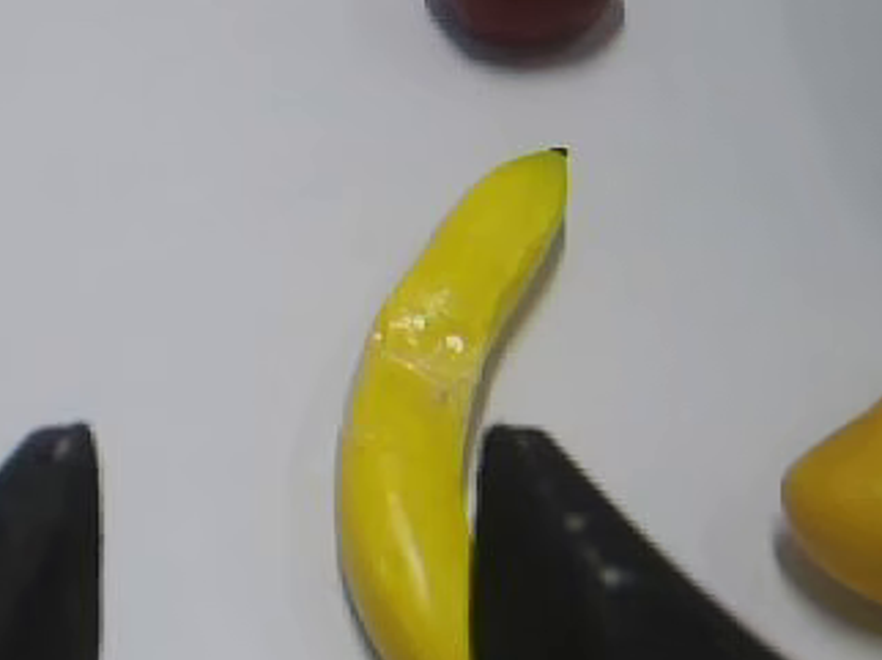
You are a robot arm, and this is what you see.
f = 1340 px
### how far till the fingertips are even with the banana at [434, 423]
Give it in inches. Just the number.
8.9

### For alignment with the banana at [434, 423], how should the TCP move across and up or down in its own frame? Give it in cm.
4.6 to the right, 12.7 down

